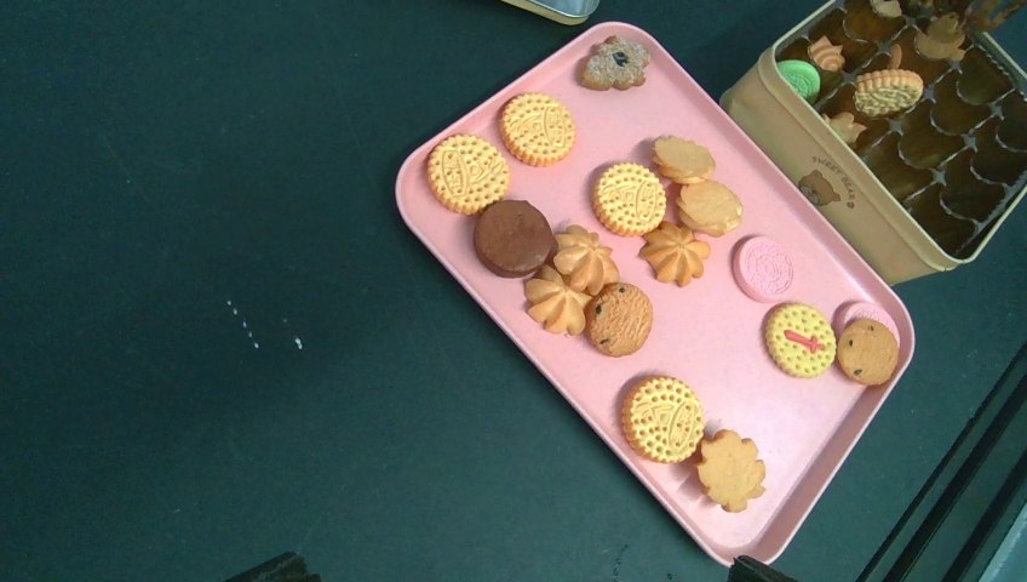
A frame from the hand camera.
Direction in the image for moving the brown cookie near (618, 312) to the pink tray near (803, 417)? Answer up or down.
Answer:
Down
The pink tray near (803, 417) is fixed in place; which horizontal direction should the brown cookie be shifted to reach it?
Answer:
Right
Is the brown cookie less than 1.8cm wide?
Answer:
No
